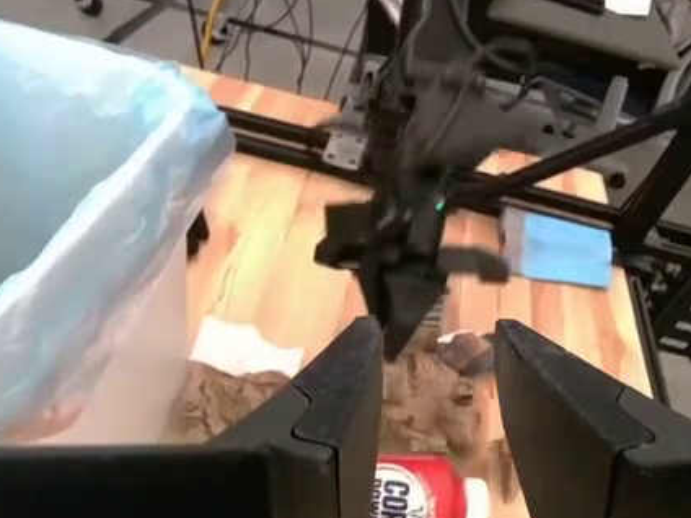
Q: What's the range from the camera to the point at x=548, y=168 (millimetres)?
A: 666mm
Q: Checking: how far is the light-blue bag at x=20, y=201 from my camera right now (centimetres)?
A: 39cm
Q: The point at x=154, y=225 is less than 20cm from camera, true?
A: no
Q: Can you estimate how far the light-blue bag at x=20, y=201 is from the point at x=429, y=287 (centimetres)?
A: 30cm
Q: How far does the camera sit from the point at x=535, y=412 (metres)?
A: 0.08m
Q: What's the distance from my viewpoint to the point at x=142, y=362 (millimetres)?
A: 375mm
